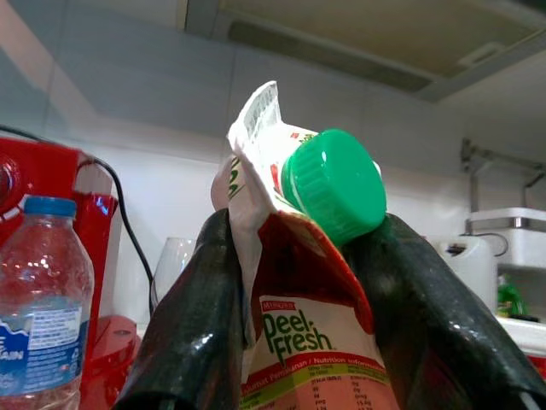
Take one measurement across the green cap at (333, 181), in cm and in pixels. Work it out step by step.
Real span ~ 2.5 cm
Edge pixels: (299, 147), (378, 226)
Span in the image = sqrt((378 - 299)**2 + (226 - 147)**2) = 112 px
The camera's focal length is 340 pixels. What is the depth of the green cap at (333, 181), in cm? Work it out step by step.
Depth = focal length * real span / span in the image = 340 * 2.5 / 112 = 7.6 cm
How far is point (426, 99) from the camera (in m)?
0.809
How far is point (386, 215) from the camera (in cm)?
8.0
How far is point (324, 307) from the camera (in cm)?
8.6
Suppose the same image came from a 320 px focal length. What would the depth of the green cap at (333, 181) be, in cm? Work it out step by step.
Depth = focal length * real span / span in the image = 320 * 2.5 / 112 = 7.1 cm
